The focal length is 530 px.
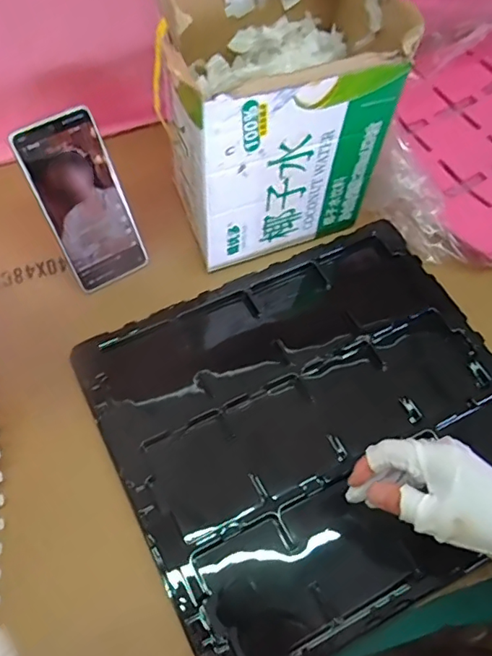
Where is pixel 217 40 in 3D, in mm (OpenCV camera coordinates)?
(-28, -265, 507)

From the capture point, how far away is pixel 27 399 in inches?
21.56

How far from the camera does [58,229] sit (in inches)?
20.15

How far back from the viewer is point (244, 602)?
0.56 metres

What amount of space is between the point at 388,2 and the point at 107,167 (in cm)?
27.9

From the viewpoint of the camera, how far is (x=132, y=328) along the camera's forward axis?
522 millimetres

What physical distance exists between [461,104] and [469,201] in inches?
6.66

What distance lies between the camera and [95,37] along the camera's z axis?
689mm

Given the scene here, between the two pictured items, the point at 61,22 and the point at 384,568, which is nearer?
the point at 384,568

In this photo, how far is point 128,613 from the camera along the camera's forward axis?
16.27 inches

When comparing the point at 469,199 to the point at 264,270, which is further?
the point at 469,199

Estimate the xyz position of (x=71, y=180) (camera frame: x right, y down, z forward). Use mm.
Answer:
(-166, -139, 507)

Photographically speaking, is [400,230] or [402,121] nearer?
[400,230]

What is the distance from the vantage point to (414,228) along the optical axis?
597 mm

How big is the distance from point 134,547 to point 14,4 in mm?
666

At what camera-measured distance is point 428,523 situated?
364 mm

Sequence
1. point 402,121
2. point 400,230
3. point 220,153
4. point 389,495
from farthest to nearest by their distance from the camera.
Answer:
1. point 402,121
2. point 400,230
3. point 220,153
4. point 389,495

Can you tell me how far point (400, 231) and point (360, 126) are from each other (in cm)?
15.9

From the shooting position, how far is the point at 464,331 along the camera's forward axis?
21.39 inches

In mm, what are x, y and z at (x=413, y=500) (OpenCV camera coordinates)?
(120, 124, 377)

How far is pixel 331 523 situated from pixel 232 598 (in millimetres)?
150

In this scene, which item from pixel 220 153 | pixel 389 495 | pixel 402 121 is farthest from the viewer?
pixel 402 121

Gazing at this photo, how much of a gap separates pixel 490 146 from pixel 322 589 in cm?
56.1
